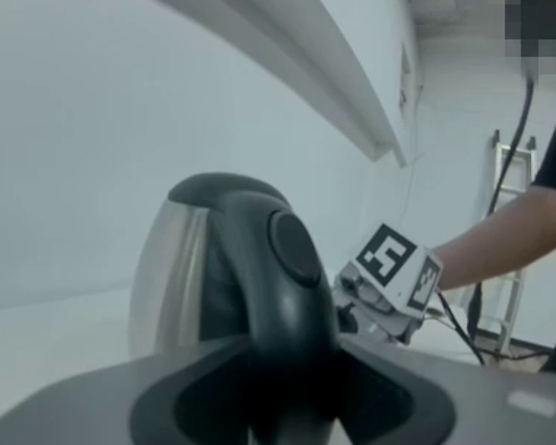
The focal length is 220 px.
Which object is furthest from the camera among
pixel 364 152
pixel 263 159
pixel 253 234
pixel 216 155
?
pixel 364 152

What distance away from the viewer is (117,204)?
0.332 m

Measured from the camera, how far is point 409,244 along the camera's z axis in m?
0.180

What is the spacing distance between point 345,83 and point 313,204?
0.436m

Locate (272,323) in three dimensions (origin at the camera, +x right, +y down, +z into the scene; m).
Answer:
(-0.003, 0.041, 0.083)

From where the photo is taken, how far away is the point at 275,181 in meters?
0.597

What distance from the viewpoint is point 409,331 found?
189mm

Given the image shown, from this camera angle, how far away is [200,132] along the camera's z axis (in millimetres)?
396

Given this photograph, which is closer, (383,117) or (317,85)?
(317,85)

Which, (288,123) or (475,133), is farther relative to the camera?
(475,133)

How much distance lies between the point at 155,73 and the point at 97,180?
198mm

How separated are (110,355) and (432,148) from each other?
75.87 inches

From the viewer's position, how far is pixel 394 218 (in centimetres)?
148.6

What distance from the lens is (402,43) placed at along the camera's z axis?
0.924 metres

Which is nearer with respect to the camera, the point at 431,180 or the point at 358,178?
the point at 358,178

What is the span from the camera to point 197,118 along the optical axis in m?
0.383

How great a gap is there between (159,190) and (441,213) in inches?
66.36

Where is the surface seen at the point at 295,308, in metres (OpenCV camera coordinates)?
(0.007, 0.035, 0.085)

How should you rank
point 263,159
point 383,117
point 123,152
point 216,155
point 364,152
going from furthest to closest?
point 364,152, point 383,117, point 263,159, point 216,155, point 123,152

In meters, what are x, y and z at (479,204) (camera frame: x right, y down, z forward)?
(1.409, -0.137, 1.201)

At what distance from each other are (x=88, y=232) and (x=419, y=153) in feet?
6.069

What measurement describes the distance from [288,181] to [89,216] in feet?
1.629

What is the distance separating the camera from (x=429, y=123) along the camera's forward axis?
4.540 ft
